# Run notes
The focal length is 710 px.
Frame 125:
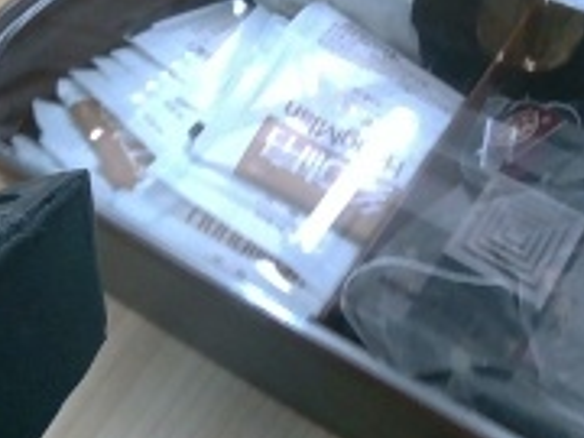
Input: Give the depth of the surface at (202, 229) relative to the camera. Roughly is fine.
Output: Around 19 centimeters.
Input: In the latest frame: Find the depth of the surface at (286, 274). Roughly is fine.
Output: It's roughly 19 centimeters from the lens.
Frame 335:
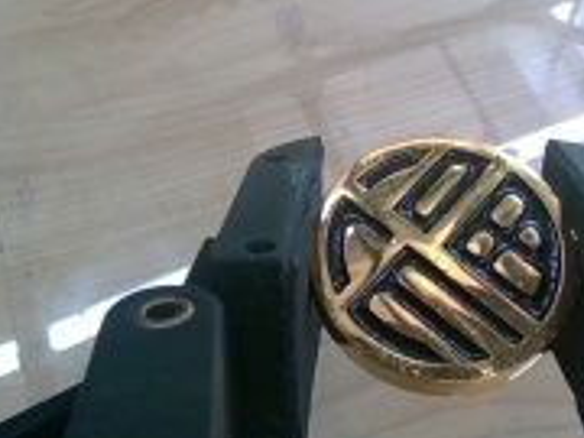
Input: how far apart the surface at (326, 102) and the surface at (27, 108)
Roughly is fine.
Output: Estimated: 9 centimeters.
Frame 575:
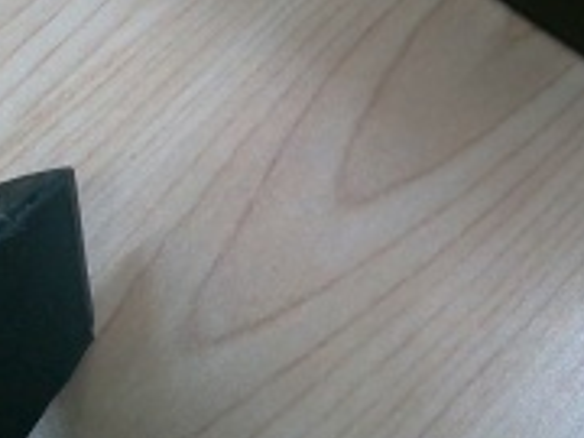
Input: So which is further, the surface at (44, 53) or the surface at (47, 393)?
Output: It's the surface at (44, 53).
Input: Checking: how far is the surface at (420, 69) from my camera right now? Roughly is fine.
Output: 11 centimeters from the camera.
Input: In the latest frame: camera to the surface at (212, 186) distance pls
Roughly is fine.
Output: I'd say 11 centimeters.
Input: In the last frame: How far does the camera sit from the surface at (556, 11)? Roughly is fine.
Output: Roughly 10 centimeters.
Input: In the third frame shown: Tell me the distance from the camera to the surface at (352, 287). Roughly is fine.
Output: 10 centimeters, roughly.
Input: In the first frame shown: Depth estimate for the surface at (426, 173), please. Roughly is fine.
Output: Maybe 18 centimeters.
